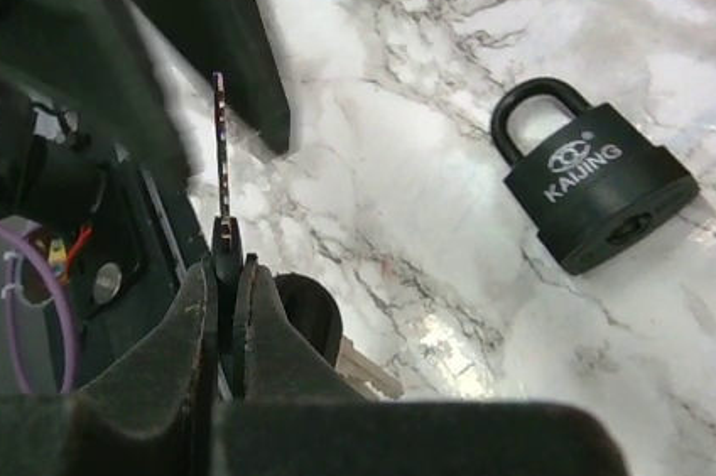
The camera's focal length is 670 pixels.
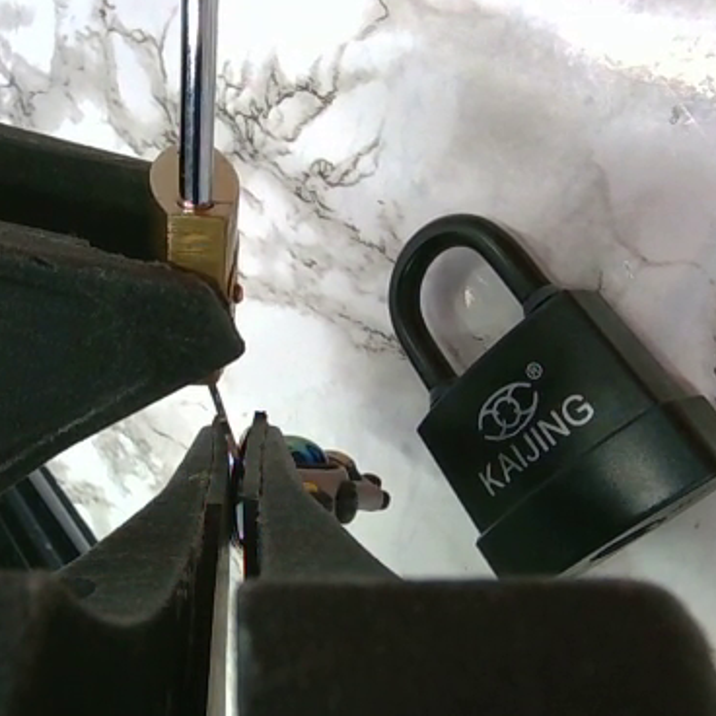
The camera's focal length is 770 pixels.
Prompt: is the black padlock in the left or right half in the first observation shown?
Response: Right

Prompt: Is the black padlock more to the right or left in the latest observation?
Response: Right

